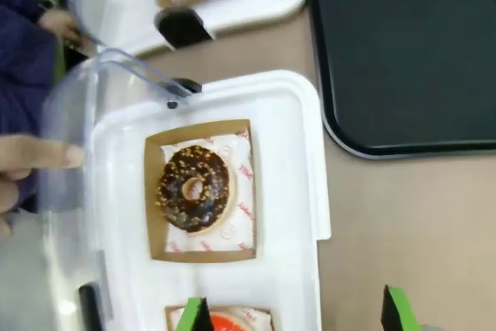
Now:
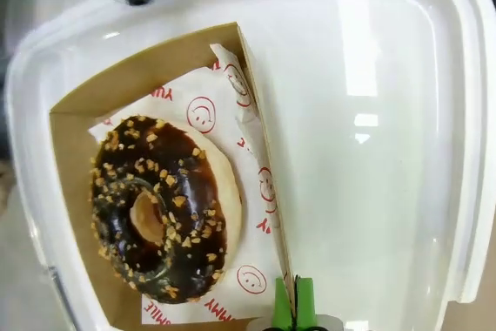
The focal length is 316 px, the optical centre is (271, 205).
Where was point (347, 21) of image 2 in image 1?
[256, 113]
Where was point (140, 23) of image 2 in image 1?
[168, 116]
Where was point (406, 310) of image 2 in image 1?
[301, 256]
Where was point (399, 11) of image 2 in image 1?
[278, 105]
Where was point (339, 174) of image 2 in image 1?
[256, 181]
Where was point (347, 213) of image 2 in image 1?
[261, 200]
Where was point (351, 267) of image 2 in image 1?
[266, 230]
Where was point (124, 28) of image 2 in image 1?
[160, 117]
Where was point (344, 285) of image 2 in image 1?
[264, 241]
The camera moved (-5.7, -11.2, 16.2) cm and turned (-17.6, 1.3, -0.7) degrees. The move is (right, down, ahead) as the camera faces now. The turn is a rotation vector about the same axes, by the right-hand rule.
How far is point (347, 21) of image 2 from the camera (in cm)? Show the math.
Match in image 1: (256, 113)
Lens distortion: too large to triangulate
Estimated depth ≈ 12.7 cm
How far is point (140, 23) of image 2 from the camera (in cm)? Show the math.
Match in image 1: (168, 116)
Lens distortion: too large to triangulate
Estimated depth ≈ 14.9 cm
